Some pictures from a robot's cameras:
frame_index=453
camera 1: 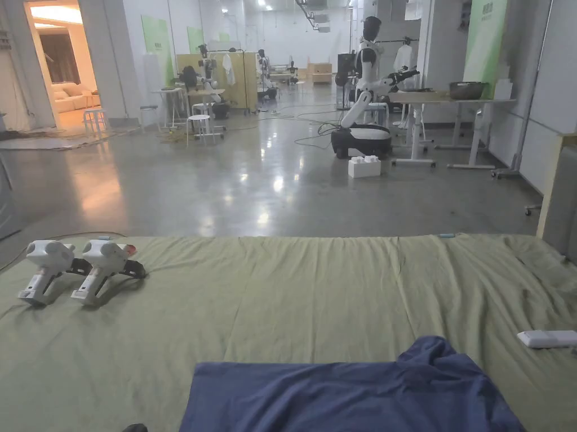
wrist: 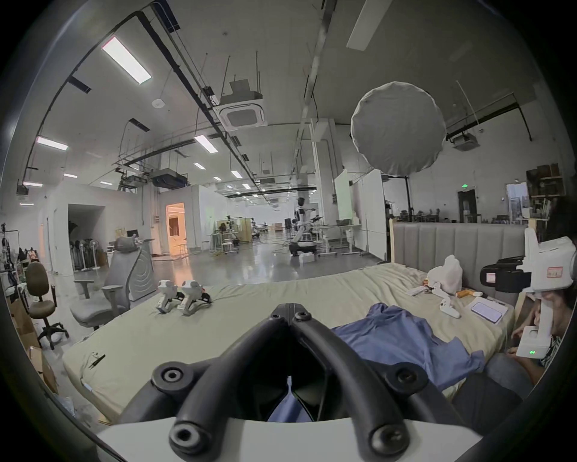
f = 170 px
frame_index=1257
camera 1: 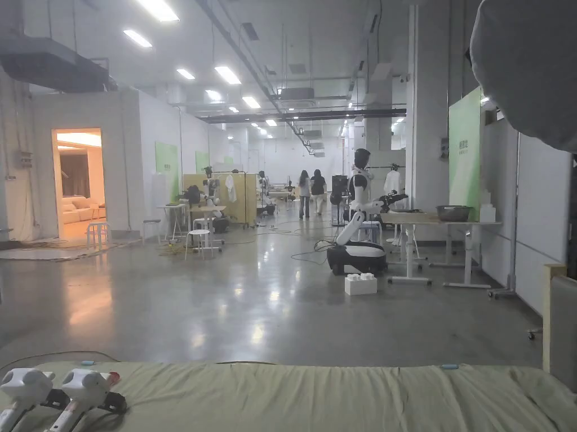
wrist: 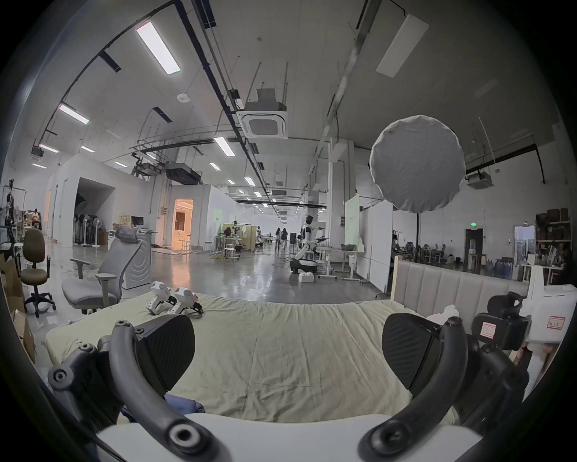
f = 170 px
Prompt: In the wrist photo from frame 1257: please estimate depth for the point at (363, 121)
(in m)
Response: 4.55 m.

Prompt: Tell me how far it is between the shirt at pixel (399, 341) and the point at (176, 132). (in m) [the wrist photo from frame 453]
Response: 7.72 m.

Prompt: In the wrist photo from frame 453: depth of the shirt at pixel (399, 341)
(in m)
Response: 0.43 m.

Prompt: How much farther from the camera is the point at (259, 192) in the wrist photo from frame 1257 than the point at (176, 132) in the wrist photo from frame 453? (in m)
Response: 3.22 m.

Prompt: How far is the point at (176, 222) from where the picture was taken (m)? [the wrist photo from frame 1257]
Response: 6.55 m.

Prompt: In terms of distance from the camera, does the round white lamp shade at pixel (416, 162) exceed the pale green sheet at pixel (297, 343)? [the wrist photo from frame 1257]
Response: Yes.

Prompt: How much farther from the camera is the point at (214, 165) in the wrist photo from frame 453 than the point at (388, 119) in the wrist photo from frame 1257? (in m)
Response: 3.09 m.

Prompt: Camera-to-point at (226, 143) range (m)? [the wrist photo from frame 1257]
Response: 4.07 m.

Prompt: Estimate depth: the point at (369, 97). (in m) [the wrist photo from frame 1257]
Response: 3.44 m.

